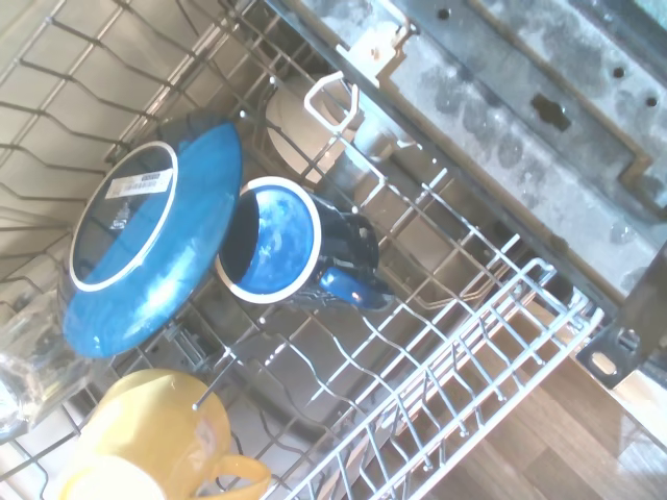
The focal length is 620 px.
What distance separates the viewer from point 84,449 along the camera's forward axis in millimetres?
417

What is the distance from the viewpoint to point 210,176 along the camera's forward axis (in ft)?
1.390

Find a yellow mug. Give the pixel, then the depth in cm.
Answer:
(157, 439), 42.7 cm

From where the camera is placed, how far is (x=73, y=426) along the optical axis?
0.568m

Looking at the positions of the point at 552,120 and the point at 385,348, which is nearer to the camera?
the point at 552,120

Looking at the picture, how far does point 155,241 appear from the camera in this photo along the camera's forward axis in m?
0.421

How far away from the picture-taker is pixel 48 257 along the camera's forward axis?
59.4 cm

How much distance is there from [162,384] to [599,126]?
355 mm

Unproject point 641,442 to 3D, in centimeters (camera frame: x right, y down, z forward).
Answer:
(49.5, 31.3, 104.5)

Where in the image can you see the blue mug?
(297, 249)

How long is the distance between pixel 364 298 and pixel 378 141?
0.475ft

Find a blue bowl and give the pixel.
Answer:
(147, 239)

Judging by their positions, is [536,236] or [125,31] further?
[125,31]

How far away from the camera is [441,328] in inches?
20.33

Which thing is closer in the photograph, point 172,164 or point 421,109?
point 421,109

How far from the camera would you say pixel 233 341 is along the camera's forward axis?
53.0cm

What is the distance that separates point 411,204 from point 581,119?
0.734ft

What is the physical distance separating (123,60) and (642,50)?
1.173ft

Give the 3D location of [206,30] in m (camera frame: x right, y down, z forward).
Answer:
(-0.111, -0.182, 0.513)

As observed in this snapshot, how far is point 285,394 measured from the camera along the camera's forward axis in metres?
0.543
